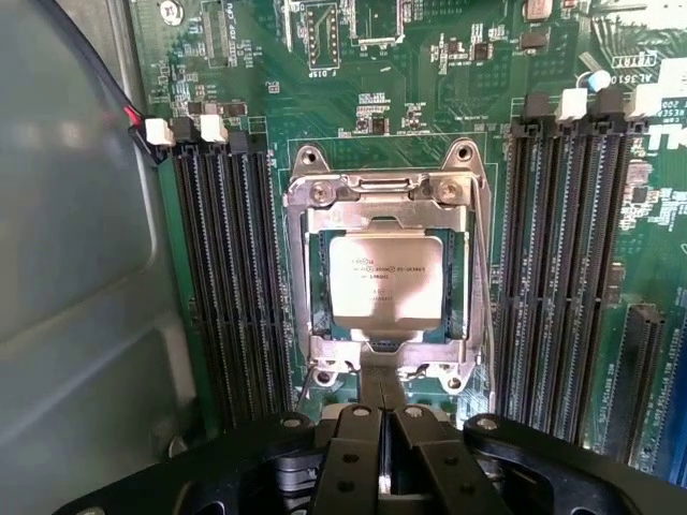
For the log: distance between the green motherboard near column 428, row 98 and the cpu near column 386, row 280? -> 6.6 cm
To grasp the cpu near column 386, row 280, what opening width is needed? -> 4.3 cm
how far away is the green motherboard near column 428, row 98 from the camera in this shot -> 14.5 cm
